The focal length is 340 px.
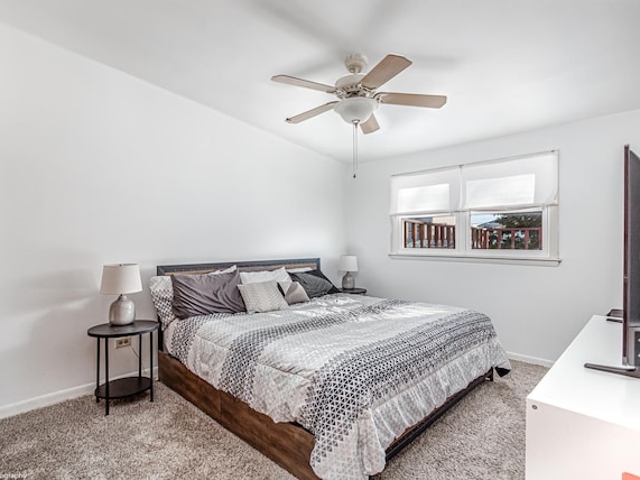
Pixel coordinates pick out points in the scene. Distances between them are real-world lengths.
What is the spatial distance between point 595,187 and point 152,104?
4.29 m

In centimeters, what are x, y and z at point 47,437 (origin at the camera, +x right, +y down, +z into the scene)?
(-168, 122, 215)

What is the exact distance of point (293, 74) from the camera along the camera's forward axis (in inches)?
108

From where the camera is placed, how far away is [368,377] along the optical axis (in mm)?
1713

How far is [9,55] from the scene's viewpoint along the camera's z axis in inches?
95.5

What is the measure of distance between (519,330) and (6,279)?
15.1 ft

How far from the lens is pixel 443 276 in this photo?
4284 mm

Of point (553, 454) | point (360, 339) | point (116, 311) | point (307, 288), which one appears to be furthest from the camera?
point (307, 288)

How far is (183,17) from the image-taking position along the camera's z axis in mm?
2149

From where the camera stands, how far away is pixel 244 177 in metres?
3.96

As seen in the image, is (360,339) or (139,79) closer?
(360,339)

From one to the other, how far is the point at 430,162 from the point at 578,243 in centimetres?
191

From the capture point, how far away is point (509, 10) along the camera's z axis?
191 centimetres

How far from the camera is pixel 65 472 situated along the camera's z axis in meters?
1.85

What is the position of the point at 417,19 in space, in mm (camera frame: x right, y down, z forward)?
(590, -1328, 2032)

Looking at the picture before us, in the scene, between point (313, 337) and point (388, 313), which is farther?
point (388, 313)

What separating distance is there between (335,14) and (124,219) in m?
2.33

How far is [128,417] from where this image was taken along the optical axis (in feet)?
7.90

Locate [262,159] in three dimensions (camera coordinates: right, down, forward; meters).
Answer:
(-0.69, -0.97, 4.15)

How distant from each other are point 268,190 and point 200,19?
221cm

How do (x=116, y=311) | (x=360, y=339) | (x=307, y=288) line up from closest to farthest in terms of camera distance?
(x=360, y=339) < (x=116, y=311) < (x=307, y=288)

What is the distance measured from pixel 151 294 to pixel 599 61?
3890mm

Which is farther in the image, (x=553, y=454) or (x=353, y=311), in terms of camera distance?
(x=353, y=311)
